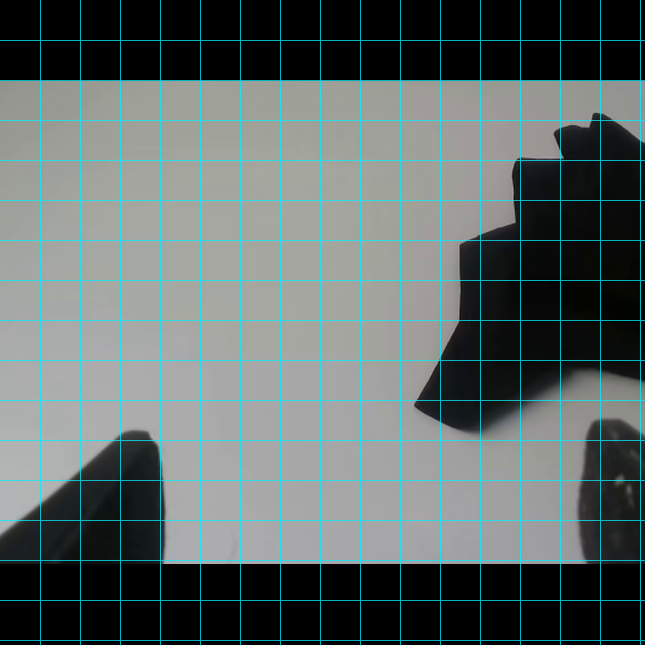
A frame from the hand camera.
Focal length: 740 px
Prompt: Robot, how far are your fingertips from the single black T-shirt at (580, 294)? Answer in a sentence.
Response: The fingertips are 14.3 inches from the single black T-shirt at (580, 294).

